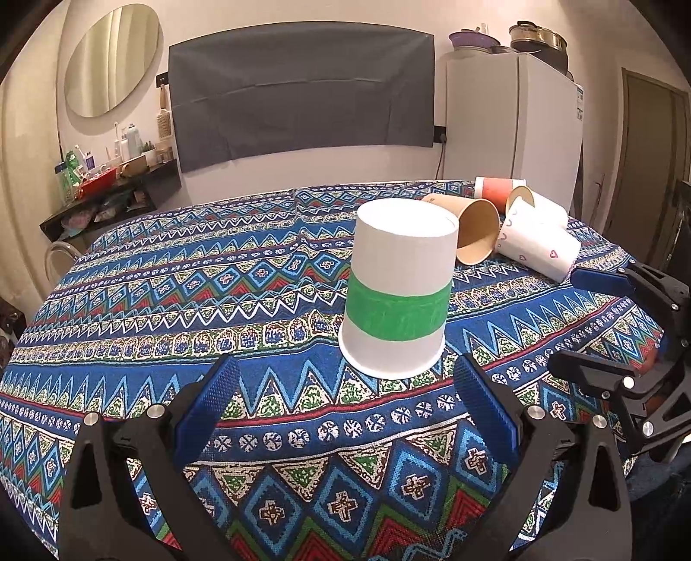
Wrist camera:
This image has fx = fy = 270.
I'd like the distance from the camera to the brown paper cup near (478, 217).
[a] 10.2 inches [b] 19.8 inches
[a]

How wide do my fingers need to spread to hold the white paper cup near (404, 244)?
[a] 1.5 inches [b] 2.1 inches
[b]

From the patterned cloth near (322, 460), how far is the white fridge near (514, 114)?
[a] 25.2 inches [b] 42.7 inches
[b]

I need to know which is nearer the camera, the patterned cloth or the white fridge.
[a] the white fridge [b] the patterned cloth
[b]

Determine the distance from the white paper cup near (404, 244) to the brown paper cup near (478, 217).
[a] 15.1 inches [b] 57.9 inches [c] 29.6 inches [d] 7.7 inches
[d]

